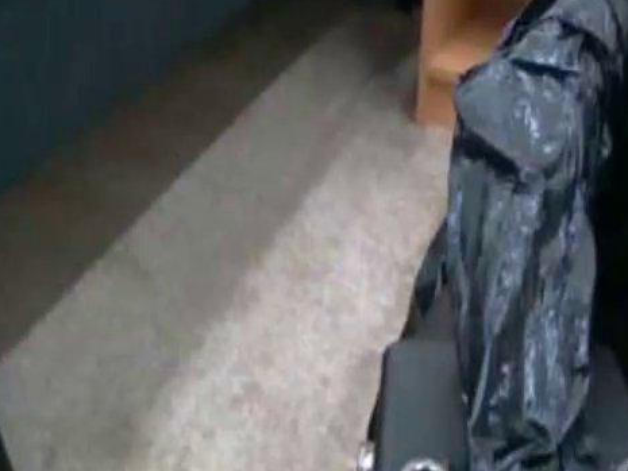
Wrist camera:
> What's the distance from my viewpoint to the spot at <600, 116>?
12.4 centimeters
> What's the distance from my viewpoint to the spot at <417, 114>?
93.0 centimeters
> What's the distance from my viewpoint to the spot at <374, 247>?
73.9 centimeters
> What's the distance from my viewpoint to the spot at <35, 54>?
45.5 centimeters
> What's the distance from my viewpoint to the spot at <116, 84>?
52.9 centimeters
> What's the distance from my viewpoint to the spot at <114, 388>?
61.3 centimeters
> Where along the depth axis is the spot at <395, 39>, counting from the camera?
112.7 centimeters
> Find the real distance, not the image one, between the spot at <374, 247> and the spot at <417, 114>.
24.8 centimeters
